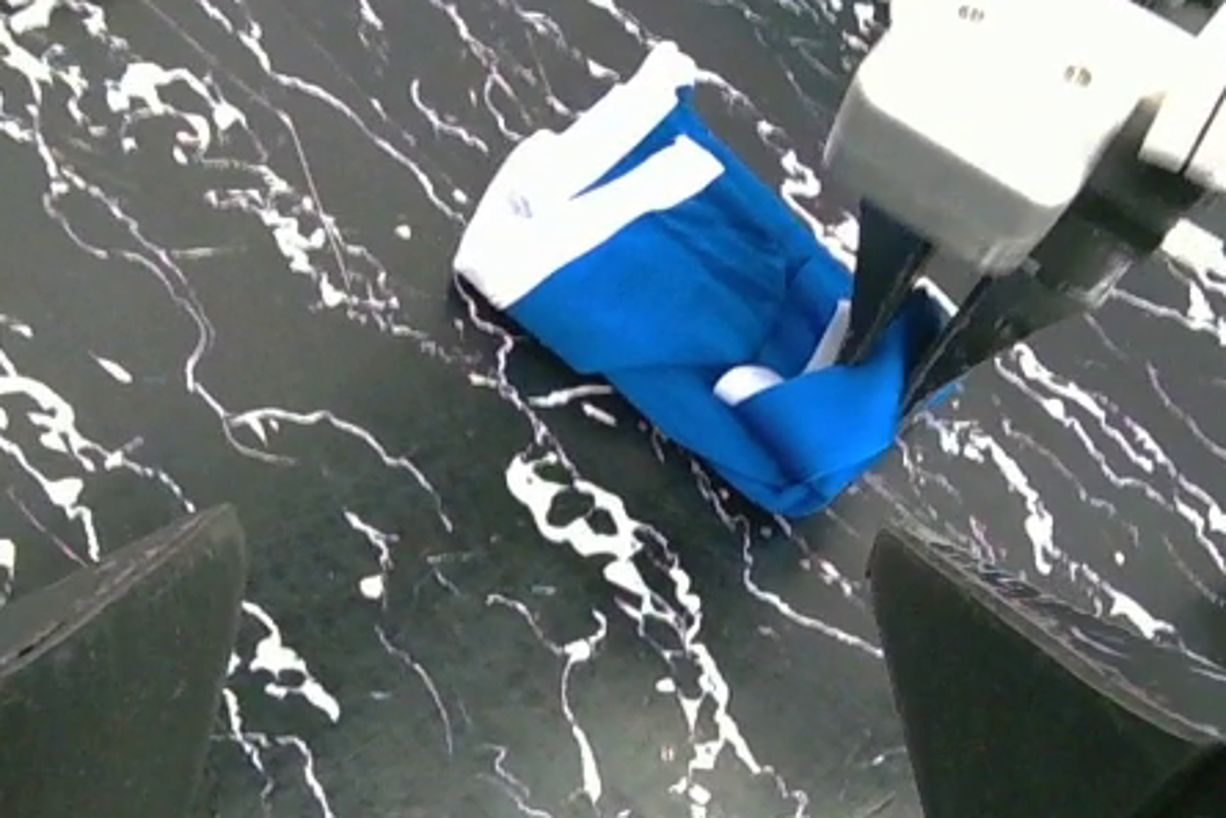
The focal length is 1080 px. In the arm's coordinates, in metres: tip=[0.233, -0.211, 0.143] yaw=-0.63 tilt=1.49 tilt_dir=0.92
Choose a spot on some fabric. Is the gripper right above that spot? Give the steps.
Fabric: at (618, 238)
Spot straight below the gripper: (423, 816)
Gap right in the picture ≈ 0.039 m
Gap up in the picture ≈ 0.166 m
Picture right, in the arm's axes = (cos(yaw), sin(yaw)) = (cos(-0.63), sin(-0.63)) = (0.808, -0.589)
Picture up, in the arm's axes = (-sin(yaw), cos(yaw)) = (0.589, 0.808)
Move = gap right × picture right + gap up × picture up = 0.039 × (0.808, -0.589) + 0.166 × (0.589, 0.808) = (0.129, 0.111) m
New position = tip + move = (0.233, -0.211) + (0.129, 0.111) = (0.362, -0.100) m
Distance to move = √(0.129² + 0.111²) = 0.170 m
Lined up (within 0.02 m)? 0.170 ≥ 0.02, so no
